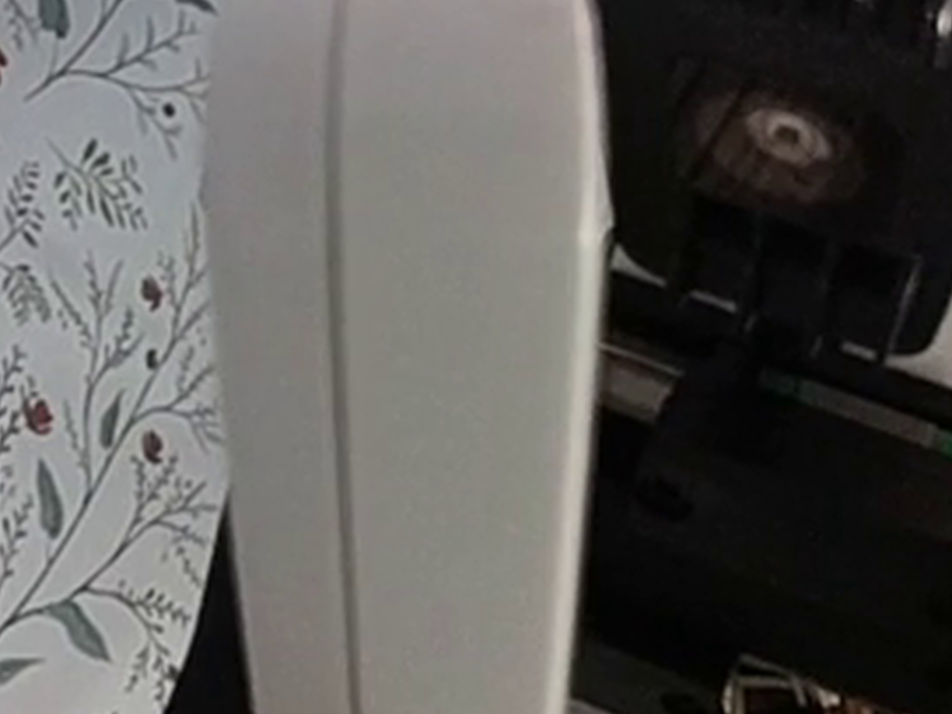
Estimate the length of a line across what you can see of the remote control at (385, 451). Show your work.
True size ≈ 1.5 cm
Opposite edges: (229, 451), (589, 451)
Apparent size = 589 - 229 = 360 px
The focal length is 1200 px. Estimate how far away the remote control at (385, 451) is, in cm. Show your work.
Depth = focal length · true size / apparent size = 1200 · 1.5 / 360 = 5.0 cm
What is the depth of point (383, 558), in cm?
5.0
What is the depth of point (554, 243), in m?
0.045
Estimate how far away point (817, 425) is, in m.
0.139
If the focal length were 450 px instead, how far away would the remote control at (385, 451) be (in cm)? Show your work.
Depth = focal length · true size / apparent size = 450 · 1.5 / 360 = 1.9 cm
